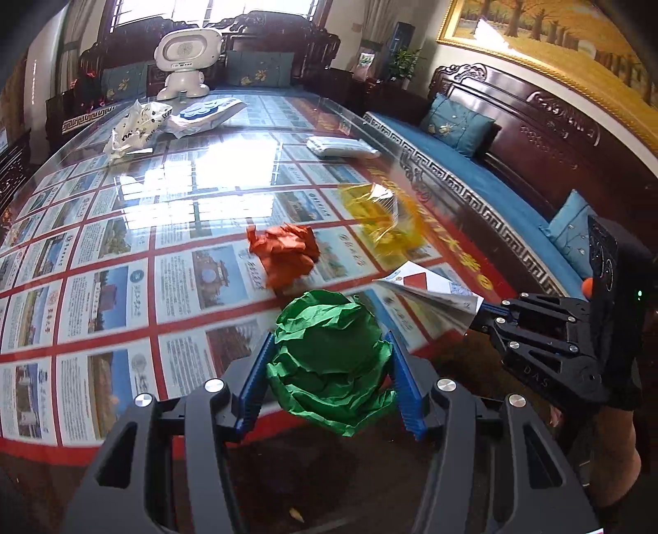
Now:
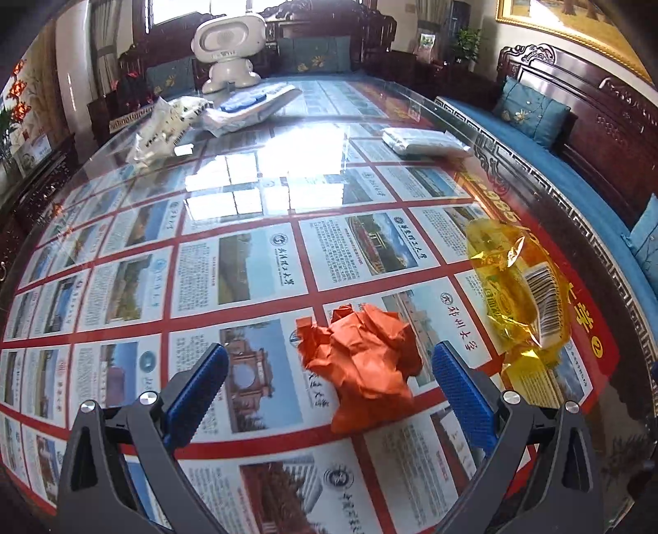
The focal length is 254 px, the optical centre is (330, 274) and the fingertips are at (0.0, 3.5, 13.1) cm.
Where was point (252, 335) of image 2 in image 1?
[214, 253]
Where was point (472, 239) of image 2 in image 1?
[367, 208]
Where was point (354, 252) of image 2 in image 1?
[280, 211]
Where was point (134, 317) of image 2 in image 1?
[125, 251]
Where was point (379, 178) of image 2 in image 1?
[300, 171]
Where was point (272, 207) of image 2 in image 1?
[224, 185]
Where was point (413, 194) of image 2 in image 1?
[324, 180]
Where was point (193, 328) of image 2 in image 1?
[172, 252]
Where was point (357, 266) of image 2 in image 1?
[281, 218]
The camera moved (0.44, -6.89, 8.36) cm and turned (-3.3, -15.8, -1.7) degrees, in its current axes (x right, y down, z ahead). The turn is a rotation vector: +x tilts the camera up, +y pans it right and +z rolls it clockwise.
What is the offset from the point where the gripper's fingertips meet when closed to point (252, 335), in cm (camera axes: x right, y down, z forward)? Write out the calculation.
In image 1: (214, 253)
Lens distortion: small
With the camera's turn undone = (214, 253) rotated by (3.3, 15.8, 1.7) degrees = (291, 238)
Disparity in y = 238 - 335 = -97 px
Pixels from centre = 238 - 274 = -36 px
Depth = (focal length · move down - pixels from centre · move ahead) / disparity = (254 · (-6.89) - (-36) · 8.36) / (-97) = (-1750.06 - (-300.96)) / (-97) = -1449.1 / (-97) = 14.9 cm
Right of the camera ≈ -4.8 cm
Down from the camera ≈ 3.8 cm
Offset = (right, down, depth) - fingertips = (-4.8, 3.8, 14.9) - (0.0, 3.5, 13.1) = (-4.8, 0.3, 1.8) cm
Between the fingers? no
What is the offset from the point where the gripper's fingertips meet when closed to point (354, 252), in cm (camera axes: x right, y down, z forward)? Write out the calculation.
In image 1: (280, 211)
Lens distortion: small
With the camera's turn undone = (280, 211) rotated by (3.3, 15.8, 1.7) degrees = (353, 196)
Disparity in y = 196 - 252 = -56 px
Pixels from centre = 196 - 274 = -78 px
Depth = (focal length · move down - pixels from centre · move ahead) / disparity = (254 · (-6.89) - (-78) · 8.36) / (-56) = (-1750.06 - (-652.08)) / (-56) = -1097.98 / (-56) = 19.6 cm
Right of the camera = (x - centre x) · depth / focal length = (354 - 330) · 19.6 / 254 = 1.9 cm
Down from the camera = (y - centre y) · depth / focal length = (252 - 274) · 19.6 / 254 = -1.7 cm
Offset = (right, down, depth) - fingertips = (1.9, -1.7, 19.6) - (0.0, 3.5, 13.1) = (1.9, -5.2, 6.5) cm
Between the fingers? no
